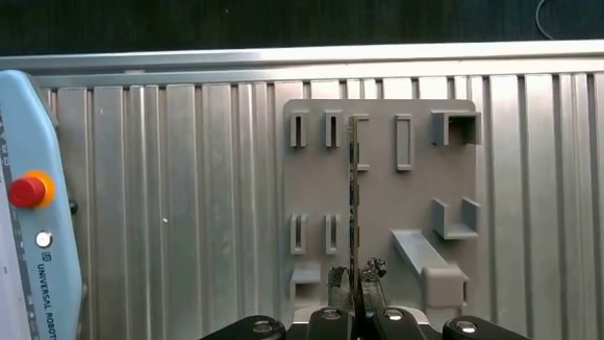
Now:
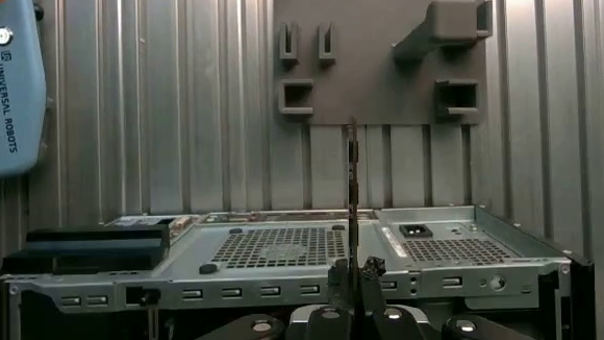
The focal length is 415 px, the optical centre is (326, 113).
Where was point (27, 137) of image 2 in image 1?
[65, 325]
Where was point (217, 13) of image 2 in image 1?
[233, 197]
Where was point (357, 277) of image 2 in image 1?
on the gripper
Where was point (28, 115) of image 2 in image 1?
[66, 306]
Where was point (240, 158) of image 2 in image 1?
hidden
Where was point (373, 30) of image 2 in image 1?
[373, 216]
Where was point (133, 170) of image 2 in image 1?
[158, 338]
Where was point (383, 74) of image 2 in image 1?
[382, 255]
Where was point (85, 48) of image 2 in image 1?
[114, 228]
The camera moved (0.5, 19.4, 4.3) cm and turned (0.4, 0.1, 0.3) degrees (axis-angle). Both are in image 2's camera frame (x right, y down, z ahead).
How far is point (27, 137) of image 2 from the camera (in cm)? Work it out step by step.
In image 1: (65, 325)
Lens distortion: small
With the camera's turn undone = (65, 325) rotated by (-0.4, -0.1, -0.3) degrees = (64, 330)
Shift in y = 330 - 137 = 193 px
Pixels from centre = 330 - 113 = 217 px
Depth = (focal length * move down - pixels from centre * move ahead) / shift = (415 * 19.4 - 217 * 4.3) / 193 = (8051 - 933.1) / 193 = 7117.9 / 193 = 36.9 cm
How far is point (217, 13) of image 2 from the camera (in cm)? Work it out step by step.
In image 1: (233, 197)
Lens distortion: small
With the camera's turn undone = (233, 197) rotated by (-0.4, -0.1, -0.3) degrees = (233, 201)
Shift in y = 201 - 13 = 188 px
Pixels from centre = 201 - 113 = 88 px
Depth = (focal length * move down - pixels from centre * move ahead) / shift = (415 * 19.4 - 88 * 4.3) / 188 = (8051 - 378.4) / 188 = 7672.6 / 188 = 40.8 cm
